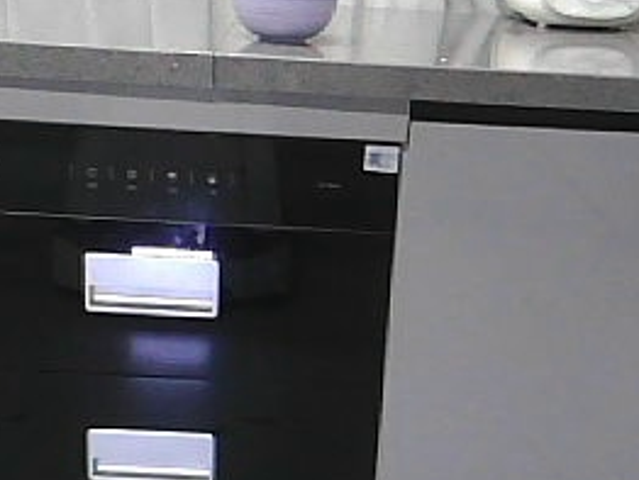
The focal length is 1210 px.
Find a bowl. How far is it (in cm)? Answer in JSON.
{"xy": [286, 13], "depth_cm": 141.5}
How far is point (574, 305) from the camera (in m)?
1.48
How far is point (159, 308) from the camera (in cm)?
148.4
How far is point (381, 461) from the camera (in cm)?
157.3
